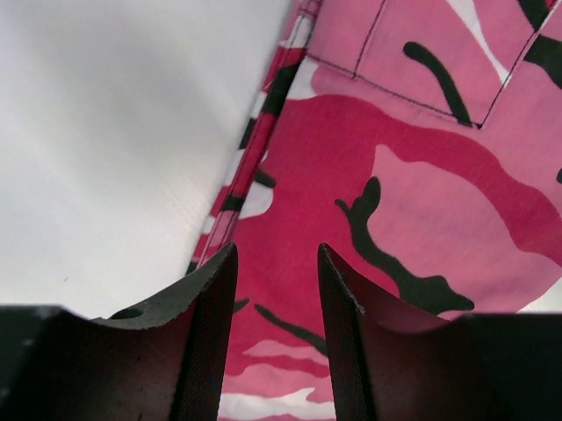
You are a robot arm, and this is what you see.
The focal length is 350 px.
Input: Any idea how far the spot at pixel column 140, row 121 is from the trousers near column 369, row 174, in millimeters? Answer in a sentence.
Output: Measured point to point, the spot at pixel column 140, row 121 and the trousers near column 369, row 174 are 127mm apart.
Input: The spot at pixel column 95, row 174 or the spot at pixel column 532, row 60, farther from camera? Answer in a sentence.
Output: Of the two, the spot at pixel column 95, row 174 and the spot at pixel column 532, row 60, the farther is the spot at pixel column 95, row 174.
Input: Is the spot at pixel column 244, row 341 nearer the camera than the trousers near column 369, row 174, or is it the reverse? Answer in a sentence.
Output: Of the spot at pixel column 244, row 341 and the trousers near column 369, row 174, the lower depth value goes to the trousers near column 369, row 174.
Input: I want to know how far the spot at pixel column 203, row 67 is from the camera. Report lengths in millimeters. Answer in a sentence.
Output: By my estimate, the spot at pixel column 203, row 67 is 171mm from the camera.
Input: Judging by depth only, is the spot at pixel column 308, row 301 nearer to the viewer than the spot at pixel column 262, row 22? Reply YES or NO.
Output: NO
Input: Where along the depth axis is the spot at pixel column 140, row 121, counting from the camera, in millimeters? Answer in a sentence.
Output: The depth of the spot at pixel column 140, row 121 is 183mm.
